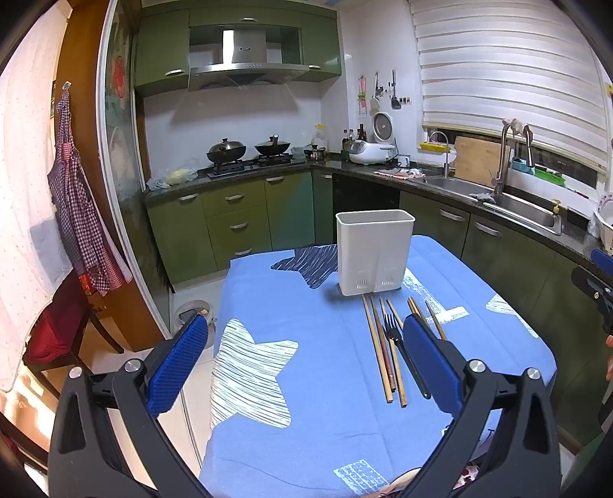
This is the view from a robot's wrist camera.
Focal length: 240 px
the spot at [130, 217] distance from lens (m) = 1.03
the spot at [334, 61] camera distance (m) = 1.63
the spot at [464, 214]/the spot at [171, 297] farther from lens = spot at [171, 297]
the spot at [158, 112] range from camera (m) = 1.48
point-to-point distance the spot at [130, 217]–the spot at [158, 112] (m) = 1.16
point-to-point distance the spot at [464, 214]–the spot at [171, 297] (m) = 1.95
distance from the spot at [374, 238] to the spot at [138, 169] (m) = 1.70
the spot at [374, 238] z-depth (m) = 0.41
